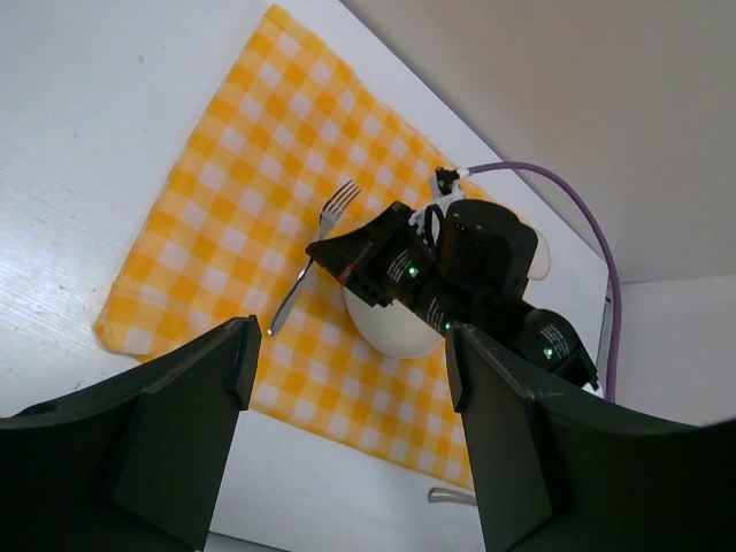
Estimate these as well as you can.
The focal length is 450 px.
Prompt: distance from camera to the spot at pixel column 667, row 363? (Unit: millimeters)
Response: About 887 millimeters

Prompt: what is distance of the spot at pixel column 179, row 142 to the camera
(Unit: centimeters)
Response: About 49.4 centimeters

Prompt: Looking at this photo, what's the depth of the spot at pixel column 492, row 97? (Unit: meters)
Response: About 0.710 meters

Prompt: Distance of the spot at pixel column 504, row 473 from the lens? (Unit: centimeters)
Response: About 9.3 centimeters

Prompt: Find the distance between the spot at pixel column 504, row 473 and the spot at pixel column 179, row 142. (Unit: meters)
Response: About 0.502 meters

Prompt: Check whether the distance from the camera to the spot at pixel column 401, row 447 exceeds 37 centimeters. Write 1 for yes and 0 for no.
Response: 1

